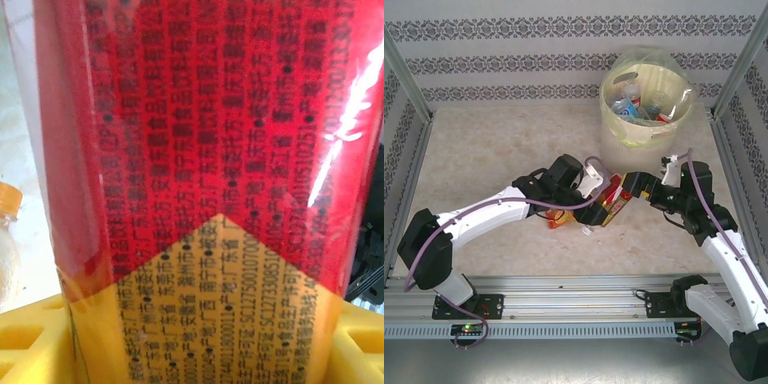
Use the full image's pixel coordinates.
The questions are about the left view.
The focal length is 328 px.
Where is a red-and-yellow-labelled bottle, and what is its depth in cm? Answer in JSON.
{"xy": [216, 154], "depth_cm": 5.0}
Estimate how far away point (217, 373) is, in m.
0.061
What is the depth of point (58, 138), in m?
0.052
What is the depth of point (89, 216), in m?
0.054
